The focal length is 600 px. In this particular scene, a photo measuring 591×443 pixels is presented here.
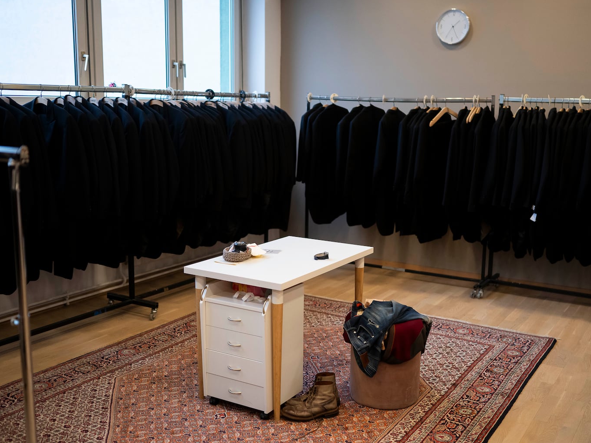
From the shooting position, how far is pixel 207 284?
292 centimetres

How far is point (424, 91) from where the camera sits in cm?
542

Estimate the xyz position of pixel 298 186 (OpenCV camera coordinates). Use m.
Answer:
(0.03, -0.37, 6.22)

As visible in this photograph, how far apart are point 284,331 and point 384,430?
0.64m

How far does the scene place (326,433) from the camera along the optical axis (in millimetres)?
2720

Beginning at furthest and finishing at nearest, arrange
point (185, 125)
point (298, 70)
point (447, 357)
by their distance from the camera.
1. point (298, 70)
2. point (185, 125)
3. point (447, 357)

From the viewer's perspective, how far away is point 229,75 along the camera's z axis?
6033 mm

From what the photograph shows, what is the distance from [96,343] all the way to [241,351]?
1422 mm

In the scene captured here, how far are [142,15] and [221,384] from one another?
11.2 feet

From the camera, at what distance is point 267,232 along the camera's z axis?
18.4 feet

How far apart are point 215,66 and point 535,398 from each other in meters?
4.23

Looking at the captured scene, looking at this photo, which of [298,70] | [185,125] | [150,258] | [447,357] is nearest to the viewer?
[447,357]

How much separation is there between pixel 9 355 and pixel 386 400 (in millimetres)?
2254

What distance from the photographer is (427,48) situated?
5355 mm

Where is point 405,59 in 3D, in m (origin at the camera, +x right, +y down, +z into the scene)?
(1.01, -1.48, 5.48)

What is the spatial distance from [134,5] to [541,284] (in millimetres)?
4106

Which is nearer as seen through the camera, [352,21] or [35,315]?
[35,315]

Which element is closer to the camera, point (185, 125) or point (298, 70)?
point (185, 125)

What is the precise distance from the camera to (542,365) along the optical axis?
3482mm

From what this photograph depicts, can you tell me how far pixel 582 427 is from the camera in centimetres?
276

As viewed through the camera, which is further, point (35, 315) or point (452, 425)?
point (35, 315)

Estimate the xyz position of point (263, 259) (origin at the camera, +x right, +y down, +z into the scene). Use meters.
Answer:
(-0.16, 0.19, 3.09)

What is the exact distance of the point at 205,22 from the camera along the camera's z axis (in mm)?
5733
